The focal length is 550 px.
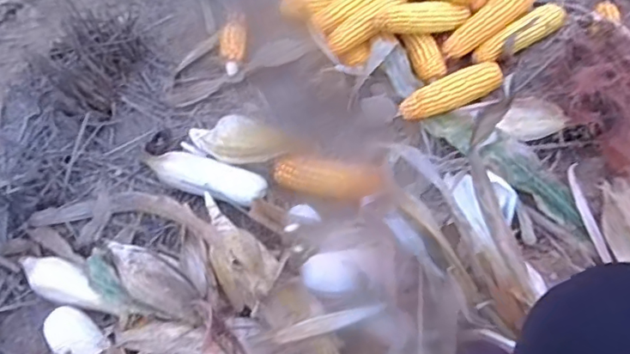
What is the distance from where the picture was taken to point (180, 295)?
0.672m

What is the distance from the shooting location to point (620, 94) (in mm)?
779

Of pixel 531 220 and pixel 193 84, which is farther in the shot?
pixel 193 84

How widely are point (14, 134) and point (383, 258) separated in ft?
1.889

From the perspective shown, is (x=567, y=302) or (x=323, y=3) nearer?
(x=567, y=302)

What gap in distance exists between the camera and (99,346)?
0.688 m

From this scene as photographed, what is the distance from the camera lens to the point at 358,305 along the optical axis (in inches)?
27.36

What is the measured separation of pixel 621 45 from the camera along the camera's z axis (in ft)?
2.779

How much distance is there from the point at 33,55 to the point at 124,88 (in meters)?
0.145

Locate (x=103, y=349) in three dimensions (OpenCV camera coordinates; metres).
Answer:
(-0.262, 0.213, 0.676)

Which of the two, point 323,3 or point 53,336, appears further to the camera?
point 323,3

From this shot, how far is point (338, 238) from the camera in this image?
75.1cm

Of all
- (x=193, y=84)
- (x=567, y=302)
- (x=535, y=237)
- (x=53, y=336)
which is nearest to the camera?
(x=567, y=302)

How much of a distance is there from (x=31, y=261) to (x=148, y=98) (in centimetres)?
31.8

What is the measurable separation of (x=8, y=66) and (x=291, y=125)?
45.9 cm

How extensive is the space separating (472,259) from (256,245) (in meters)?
0.289

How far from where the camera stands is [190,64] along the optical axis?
95.9 centimetres

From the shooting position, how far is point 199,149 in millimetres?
863

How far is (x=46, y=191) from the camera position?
80.9cm

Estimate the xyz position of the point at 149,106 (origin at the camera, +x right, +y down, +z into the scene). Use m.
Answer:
(-0.278, -0.119, 0.916)

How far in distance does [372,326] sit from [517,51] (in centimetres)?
56.0

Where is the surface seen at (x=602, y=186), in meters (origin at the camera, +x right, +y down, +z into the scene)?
(0.426, 0.013, 0.809)

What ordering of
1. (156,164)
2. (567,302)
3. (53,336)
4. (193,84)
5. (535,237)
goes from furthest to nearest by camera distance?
1. (193,84)
2. (156,164)
3. (535,237)
4. (53,336)
5. (567,302)
